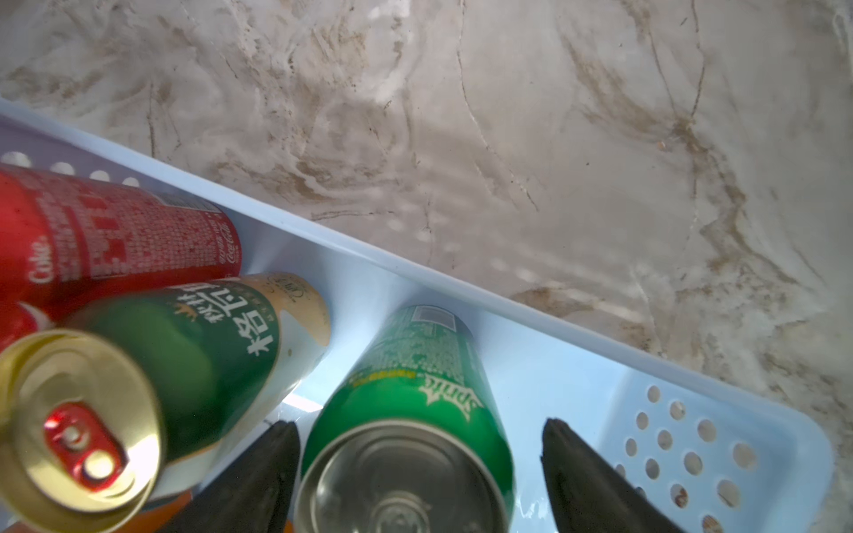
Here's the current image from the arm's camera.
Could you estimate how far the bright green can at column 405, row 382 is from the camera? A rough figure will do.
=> 8 centimetres
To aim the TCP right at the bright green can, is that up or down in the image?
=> up
